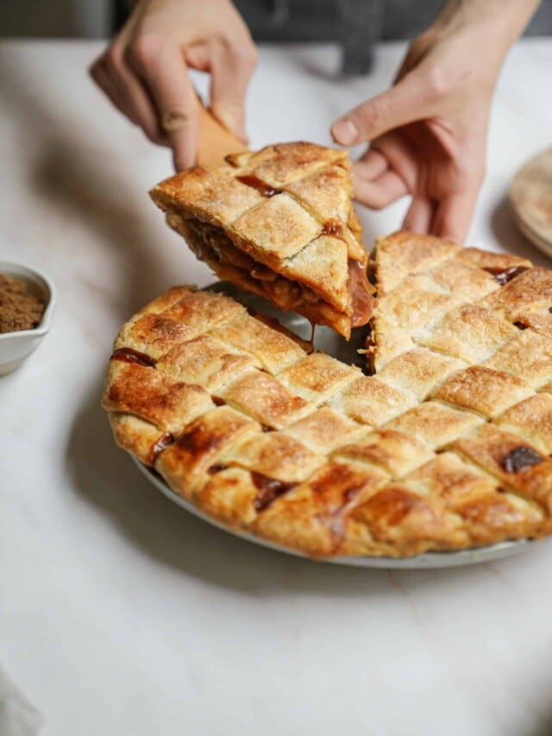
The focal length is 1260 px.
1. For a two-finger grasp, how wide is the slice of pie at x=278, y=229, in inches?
3.4 in.
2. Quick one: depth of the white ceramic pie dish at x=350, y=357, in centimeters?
68.3 cm.
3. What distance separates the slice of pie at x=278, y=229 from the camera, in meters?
0.655 m.
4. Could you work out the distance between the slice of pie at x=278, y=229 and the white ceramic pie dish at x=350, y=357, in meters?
0.082 m.
